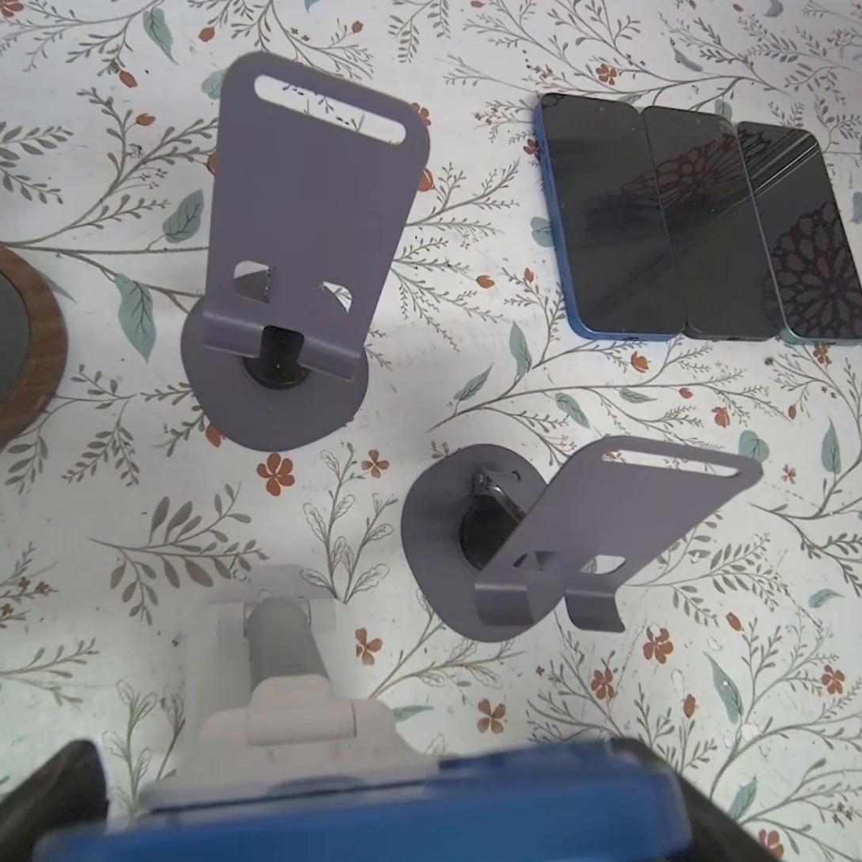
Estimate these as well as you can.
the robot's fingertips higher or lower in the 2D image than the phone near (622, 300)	lower
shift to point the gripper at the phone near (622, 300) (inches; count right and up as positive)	(5.9, 1.4)
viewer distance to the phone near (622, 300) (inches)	11.6
